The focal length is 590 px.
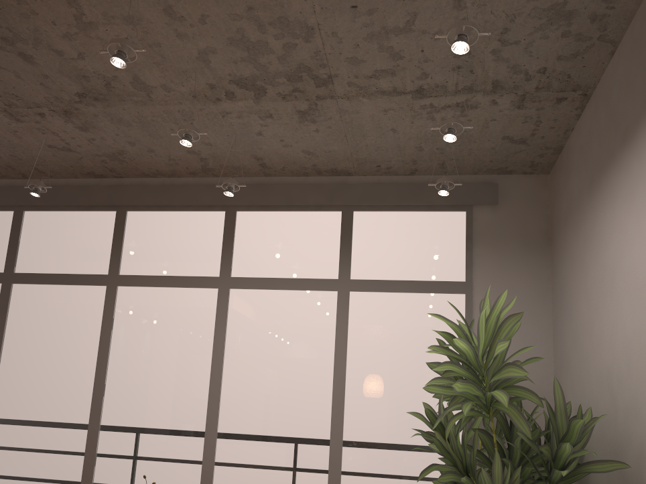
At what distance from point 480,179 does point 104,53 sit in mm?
2961

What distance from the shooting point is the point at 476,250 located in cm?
476

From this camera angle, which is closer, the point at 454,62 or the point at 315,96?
the point at 454,62

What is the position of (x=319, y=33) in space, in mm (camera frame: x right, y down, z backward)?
(-15, -1113, -3277)

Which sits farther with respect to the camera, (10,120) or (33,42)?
(10,120)

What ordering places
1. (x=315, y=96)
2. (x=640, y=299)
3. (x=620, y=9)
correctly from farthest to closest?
1. (x=315, y=96)
2. (x=620, y=9)
3. (x=640, y=299)

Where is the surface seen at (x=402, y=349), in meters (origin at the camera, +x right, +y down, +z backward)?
(0.63, 0.84, -4.61)

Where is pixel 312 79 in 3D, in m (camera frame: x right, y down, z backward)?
(-0.06, -0.99, -3.71)

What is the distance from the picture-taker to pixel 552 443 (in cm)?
277

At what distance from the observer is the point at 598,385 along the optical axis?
10.8 ft

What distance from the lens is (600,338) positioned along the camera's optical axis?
3.29 meters

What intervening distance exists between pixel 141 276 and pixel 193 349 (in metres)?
0.82

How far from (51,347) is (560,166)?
442 cm

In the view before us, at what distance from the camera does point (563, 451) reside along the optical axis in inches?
102

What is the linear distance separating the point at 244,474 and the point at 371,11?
11.2ft

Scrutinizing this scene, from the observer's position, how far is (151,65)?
3672 mm

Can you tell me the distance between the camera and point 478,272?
470cm

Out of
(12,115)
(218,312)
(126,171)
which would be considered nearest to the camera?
(12,115)

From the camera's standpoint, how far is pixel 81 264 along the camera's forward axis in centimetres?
526

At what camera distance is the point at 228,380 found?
187 inches

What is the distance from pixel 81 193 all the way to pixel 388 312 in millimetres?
2974

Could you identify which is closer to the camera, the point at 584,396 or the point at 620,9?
the point at 620,9

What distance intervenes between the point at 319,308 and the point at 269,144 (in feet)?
4.45
